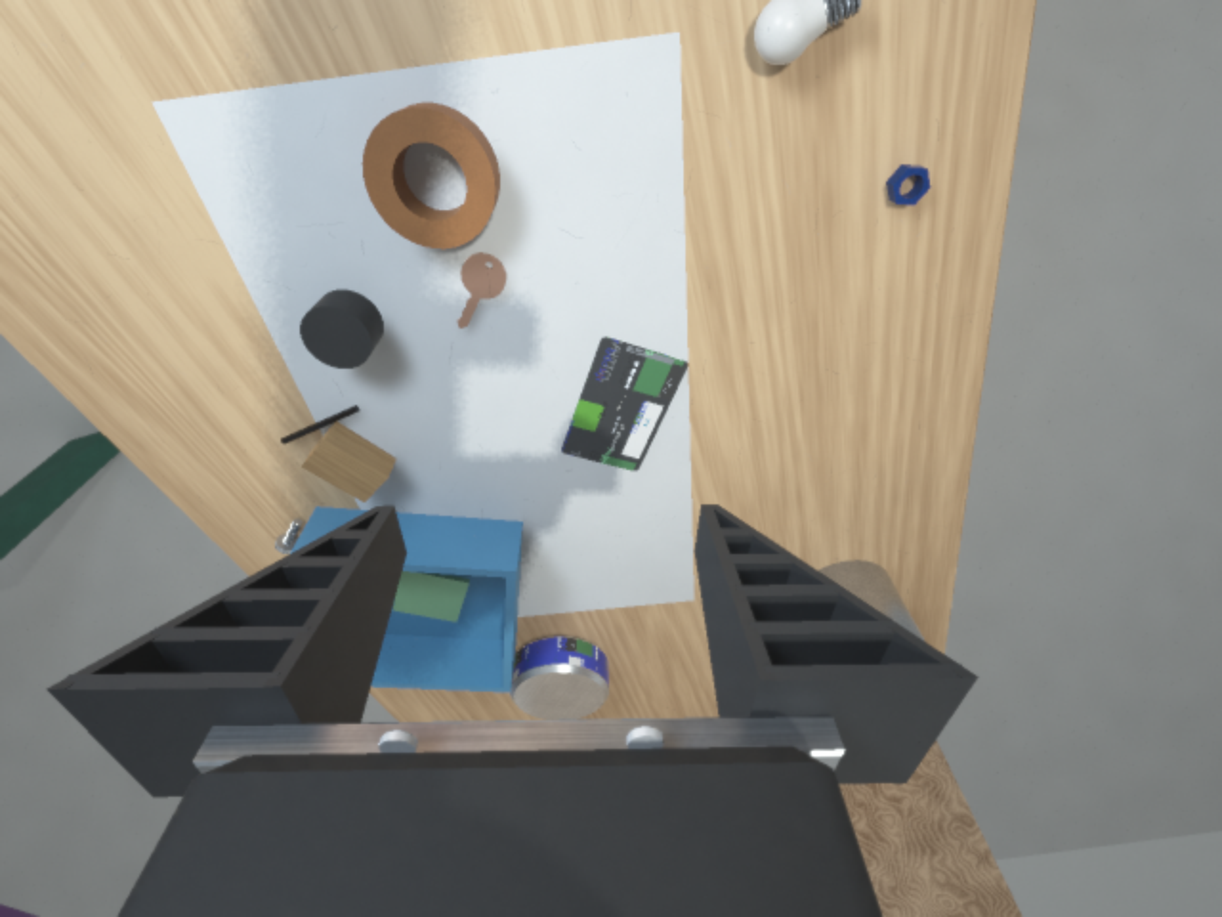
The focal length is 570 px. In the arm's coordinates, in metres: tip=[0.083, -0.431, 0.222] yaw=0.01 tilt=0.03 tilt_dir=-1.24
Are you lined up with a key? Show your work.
Key: at (480, 281)
Going straight down, the gripper lands at: (570, 249)
Gap right in the picture ≈ -0.047 m
Gap up in the picture ≈ -0.017 m
Picture right, in the arm's axes = (cos(yaw), sin(yaw)) = (cos(0.01), sin(0.01)) = (1.000, 0.010)
Picture up, in the arm's axes = (-sin(yaw), cos(yaw)) = (-0.010, 1.000)
Move = gap right × picture right + gap up × picture up = -0.047 × (1.000, 0.010) + (-0.017) × (-0.010, 1.000) = (-0.047, -0.017) m
Goal = tip + move = (0.083, -0.431) + (-0.047, -0.017) = (0.036, -0.448) m
Length of the move = √((-0.047)² + (-0.017)²) = 0.050 m
Lined up (within 0.02 m)? 0.050 ≥ 0.02, so no
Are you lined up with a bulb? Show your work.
Bulb: at (797, 25)
Going straight down, the gripper lands at: (570, 249)
Gap right in the picture ≈ 0.090 m
Gap up in the picture ≈ 0.092 m
Picture right, in the arm's axes = (cos(yaw), sin(yaw)) = (cos(0.01), sin(0.01)) = (1.000, 0.010)
Picture up, in the arm's axes = (-sin(yaw), cos(yaw)) = (-0.010, 1.000)
Move = gap right × picture right + gap up × picture up = 0.090 × (1.000, 0.010) + 0.092 × (-0.010, 1.000) = (0.089, 0.093) m
Goal = tip + move = (0.083, -0.431) + (0.089, 0.093) = (0.172, -0.338) m
Length of the move = √(0.089² + 0.093²) = 0.129 m
Lined up (within 0.02 m)? 0.129 ≥ 0.02, so no
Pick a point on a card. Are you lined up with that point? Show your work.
Card: at (623, 404)
Going straight down, the gripper lands at: (570, 249)
Gap right in the picture ≈ 0.029 m
Gap up in the picture ≈ -0.092 m
Picture right, in the arm's axes = (cos(yaw), sin(yaw)) = (cos(0.01), sin(0.01)) = (1.000, 0.010)
Picture up, in the arm's axes = (-sin(yaw), cos(yaw)) = (-0.010, 1.000)
Move = gap right × picture right + gap up × picture up = 0.029 × (1.000, 0.010) + (-0.092) × (-0.010, 1.000) = (0.030, -0.092) m
Goal = tip + move = (0.083, -0.431) + (0.030, -0.092) = (0.113, -0.523) m
Length of the move = √(0.030² + (-0.092)²) = 0.097 m
Lined up (within 0.02 m)? 0.097 ≥ 0.02, so no
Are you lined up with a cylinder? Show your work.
Cylinder: at (342, 329)
Going straight down, the gripper lands at: (570, 249)
Gap right in the picture ≈ -0.116 m
Gap up in the picture ≈ -0.034 m
Picture right, in the arm's axes = (cos(yaw), sin(yaw)) = (cos(0.01), sin(0.01)) = (1.000, 0.010)
Picture up, in the arm's axes = (-sin(yaw), cos(yaw)) = (-0.010, 1.000)
Move = gap right × picture right + gap up × picture up = -0.116 × (1.000, 0.010) + (-0.034) × (-0.010, 1.000) = (-0.116, -0.035) m
Goal = tip + move = (0.083, -0.431) + (-0.116, -0.035) = (-0.033, -0.466) m
Length of the move = √((-0.116)² + (-0.035)²) = 0.121 m
Lined up (within 0.02 m)? 0.121 ≥ 0.02, so no
